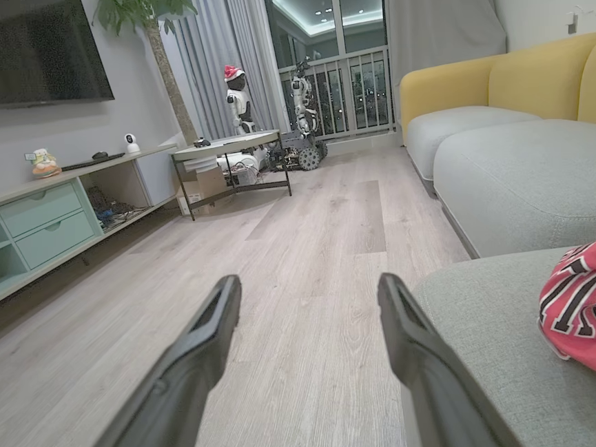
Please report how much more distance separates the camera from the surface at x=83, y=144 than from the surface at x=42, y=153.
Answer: Around 1.3ft, I think.
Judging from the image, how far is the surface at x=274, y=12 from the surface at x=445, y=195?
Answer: I get 11.0ft.
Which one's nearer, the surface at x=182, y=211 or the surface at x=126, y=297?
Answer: That would be the surface at x=126, y=297.
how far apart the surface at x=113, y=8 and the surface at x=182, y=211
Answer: I get 5.2ft.
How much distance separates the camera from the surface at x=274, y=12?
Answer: Somewhere near 12.5ft.
